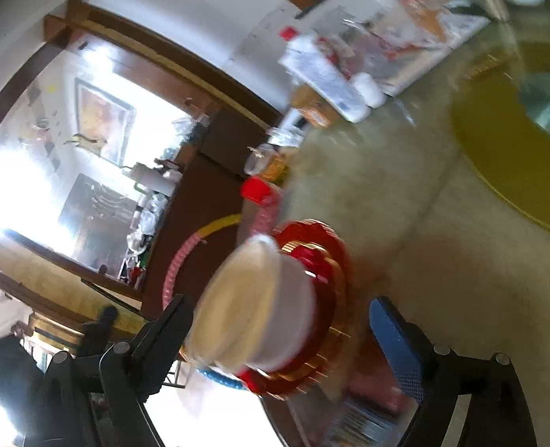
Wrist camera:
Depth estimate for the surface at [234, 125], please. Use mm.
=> approx. 1424 millimetres
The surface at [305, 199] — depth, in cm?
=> approx. 41.8 centimetres
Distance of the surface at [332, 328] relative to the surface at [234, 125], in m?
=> approx. 1.448 metres
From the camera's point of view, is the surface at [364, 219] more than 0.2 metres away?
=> yes
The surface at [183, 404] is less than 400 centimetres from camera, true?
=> yes
